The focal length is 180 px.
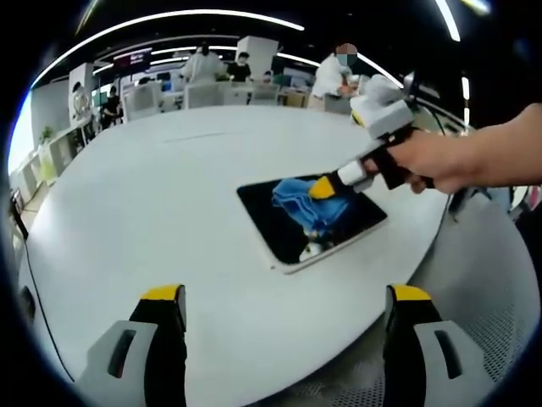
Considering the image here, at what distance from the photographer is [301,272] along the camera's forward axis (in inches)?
7.49

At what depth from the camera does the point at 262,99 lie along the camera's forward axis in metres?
2.67

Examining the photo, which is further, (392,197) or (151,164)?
(392,197)

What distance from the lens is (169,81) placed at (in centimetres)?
386.8

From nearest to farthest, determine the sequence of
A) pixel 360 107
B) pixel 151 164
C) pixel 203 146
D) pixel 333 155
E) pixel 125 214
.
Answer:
pixel 360 107 → pixel 125 214 → pixel 151 164 → pixel 203 146 → pixel 333 155

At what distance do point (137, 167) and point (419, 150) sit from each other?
0.51 metres

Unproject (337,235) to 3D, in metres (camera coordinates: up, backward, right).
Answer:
(-0.038, -0.237, 0.079)

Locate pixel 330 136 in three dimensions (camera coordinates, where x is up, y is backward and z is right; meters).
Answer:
(0.282, -0.664, 0.203)

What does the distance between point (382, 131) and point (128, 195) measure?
398 millimetres

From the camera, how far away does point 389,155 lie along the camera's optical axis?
17.4 cm

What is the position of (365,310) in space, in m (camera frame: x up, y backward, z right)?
(-0.113, -0.157, 0.093)

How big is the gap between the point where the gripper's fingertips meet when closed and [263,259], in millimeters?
74

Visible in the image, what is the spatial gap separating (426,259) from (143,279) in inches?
16.07

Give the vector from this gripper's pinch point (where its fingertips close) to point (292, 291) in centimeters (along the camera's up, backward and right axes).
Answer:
(-3.6, -4.7, 1.5)

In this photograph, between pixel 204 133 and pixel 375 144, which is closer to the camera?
pixel 375 144

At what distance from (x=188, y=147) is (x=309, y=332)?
0.47m

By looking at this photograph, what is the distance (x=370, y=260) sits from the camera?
0.21m

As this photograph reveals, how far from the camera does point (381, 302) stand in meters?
0.17

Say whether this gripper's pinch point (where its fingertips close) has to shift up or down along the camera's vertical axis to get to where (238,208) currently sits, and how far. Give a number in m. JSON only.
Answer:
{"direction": "up", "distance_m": 0.049}

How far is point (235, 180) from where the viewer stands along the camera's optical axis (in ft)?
1.03

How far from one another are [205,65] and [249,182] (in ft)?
7.59

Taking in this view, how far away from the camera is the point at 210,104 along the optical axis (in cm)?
155.8

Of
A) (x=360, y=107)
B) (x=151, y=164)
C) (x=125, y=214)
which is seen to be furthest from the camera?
(x=151, y=164)

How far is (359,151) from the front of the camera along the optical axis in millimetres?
593

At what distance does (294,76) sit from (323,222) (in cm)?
642.1

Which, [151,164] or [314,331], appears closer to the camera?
[314,331]

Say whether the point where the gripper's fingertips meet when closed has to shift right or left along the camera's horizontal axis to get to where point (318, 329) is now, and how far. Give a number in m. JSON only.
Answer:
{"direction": "right", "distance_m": 0.039}
